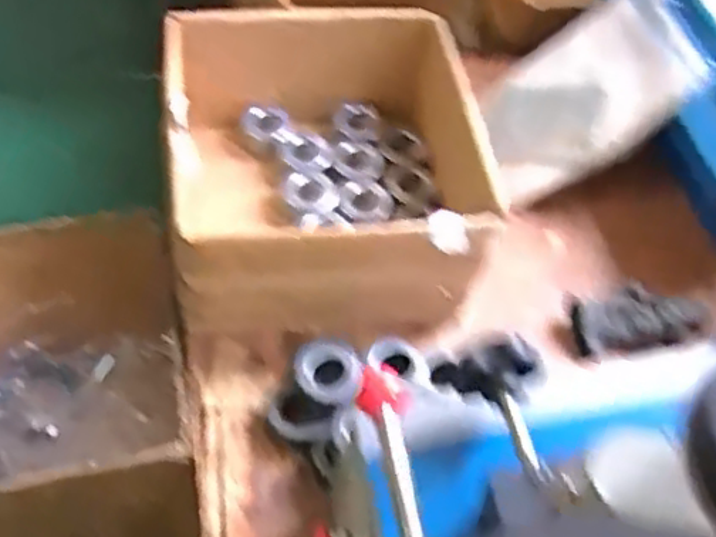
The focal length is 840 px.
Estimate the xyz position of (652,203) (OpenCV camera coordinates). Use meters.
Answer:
(0.356, -0.078, 1.020)

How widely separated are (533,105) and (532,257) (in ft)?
0.690

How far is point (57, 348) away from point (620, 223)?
734 mm

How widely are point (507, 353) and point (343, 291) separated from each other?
0.270m

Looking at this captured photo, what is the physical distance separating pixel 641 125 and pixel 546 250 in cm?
18.4

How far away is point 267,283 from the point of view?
2.676 ft

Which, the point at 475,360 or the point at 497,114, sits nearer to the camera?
the point at 475,360

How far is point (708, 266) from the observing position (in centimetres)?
99.9

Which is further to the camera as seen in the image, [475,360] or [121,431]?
[121,431]

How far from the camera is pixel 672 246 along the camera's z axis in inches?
40.14

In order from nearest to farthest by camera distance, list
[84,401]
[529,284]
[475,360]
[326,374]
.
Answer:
[475,360], [326,374], [529,284], [84,401]

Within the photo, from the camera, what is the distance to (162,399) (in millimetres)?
1075

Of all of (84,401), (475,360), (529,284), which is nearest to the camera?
(475,360)

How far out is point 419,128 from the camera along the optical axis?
100.4 cm

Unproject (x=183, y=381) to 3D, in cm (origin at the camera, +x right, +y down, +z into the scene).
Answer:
(-17.6, 11.4, 84.3)

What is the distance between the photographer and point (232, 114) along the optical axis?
1033 millimetres

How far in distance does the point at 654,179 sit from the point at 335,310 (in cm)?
43.8

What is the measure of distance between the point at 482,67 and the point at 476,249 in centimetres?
46.7

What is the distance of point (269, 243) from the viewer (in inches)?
30.19

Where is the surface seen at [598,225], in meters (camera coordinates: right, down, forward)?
(0.303, -0.055, 1.064)

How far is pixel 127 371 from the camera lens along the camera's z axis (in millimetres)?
1095

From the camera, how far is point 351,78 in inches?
39.66

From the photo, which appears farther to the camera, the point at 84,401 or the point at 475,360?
the point at 84,401
